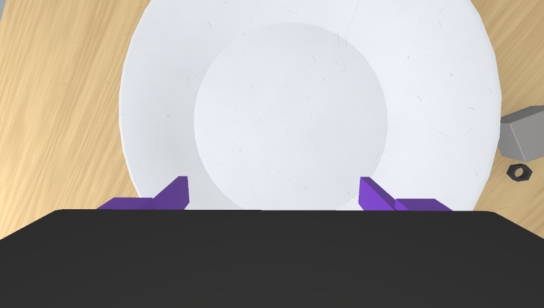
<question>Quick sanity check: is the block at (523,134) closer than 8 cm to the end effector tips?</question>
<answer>No.</answer>
